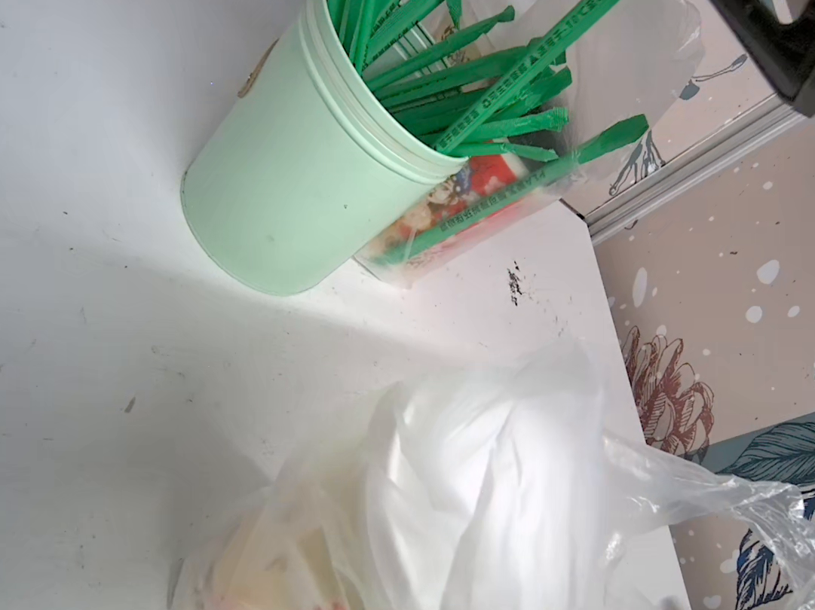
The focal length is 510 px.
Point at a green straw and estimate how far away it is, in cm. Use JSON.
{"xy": [626, 131], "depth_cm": 29.9}
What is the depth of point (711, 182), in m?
0.834
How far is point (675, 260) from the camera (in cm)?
85.0
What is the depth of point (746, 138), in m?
0.795
